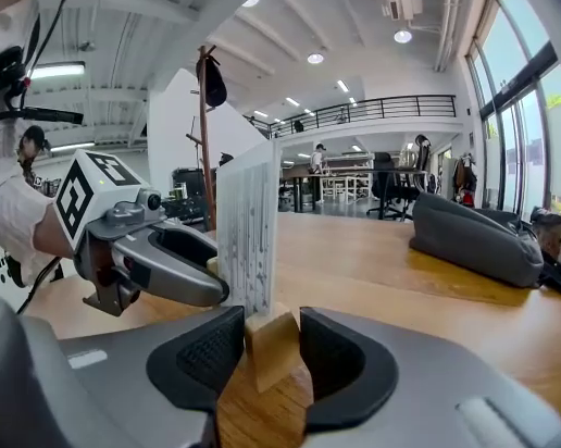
Give the pixel coordinates of a small pale wooden block. If it isn't there, say "N/A". -> 269,346
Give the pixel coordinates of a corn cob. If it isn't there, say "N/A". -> N/A
